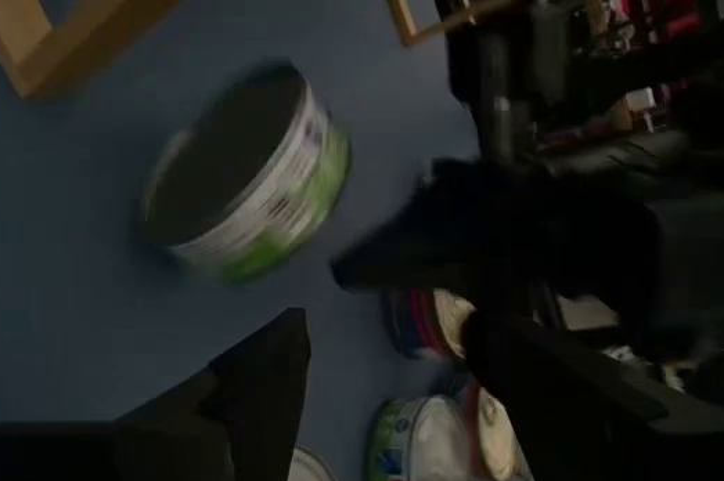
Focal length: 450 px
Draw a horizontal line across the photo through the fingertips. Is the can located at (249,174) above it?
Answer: Yes
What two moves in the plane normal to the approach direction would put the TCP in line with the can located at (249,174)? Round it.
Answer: Left by 2 inches; up by 1 inch
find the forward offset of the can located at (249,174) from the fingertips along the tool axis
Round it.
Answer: 2 inches
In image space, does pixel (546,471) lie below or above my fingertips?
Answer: Below
